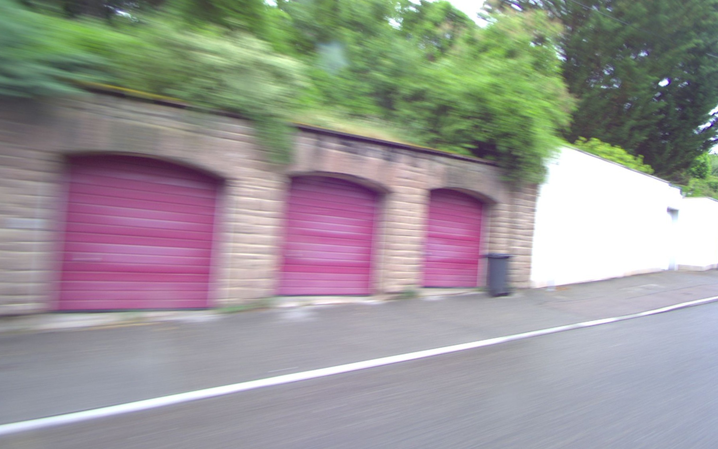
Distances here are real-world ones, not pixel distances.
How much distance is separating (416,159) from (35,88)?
6.10 m

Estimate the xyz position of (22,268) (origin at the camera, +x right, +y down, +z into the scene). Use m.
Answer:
(-4.23, 0.54, 4.98)

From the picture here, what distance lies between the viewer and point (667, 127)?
15799 mm

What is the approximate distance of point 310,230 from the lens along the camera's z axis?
7384mm

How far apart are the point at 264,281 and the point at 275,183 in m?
1.58

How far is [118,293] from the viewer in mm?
5905

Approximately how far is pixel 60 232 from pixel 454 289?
716 cm

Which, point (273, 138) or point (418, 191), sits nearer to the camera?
point (273, 138)

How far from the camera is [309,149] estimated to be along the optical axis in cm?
690

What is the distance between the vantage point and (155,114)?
5695mm

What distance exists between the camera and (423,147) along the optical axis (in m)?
8.16

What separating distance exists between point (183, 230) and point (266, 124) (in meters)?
2.11

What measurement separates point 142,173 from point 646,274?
13.8 m

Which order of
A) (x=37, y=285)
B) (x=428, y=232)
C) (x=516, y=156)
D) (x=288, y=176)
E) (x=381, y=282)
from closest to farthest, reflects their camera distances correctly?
(x=37, y=285) < (x=288, y=176) < (x=381, y=282) < (x=428, y=232) < (x=516, y=156)

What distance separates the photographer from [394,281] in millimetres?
7859

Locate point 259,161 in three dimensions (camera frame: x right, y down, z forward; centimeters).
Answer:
(-163, -99, 648)

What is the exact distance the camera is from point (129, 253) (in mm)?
5943

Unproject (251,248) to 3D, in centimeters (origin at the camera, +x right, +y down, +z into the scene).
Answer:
(-174, 38, 636)

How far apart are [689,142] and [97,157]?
2106 centimetres

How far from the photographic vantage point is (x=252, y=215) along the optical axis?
21.2ft

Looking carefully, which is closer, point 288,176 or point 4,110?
point 4,110

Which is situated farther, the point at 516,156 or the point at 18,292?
the point at 516,156

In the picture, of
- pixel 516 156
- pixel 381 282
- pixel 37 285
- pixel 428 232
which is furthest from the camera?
pixel 516 156
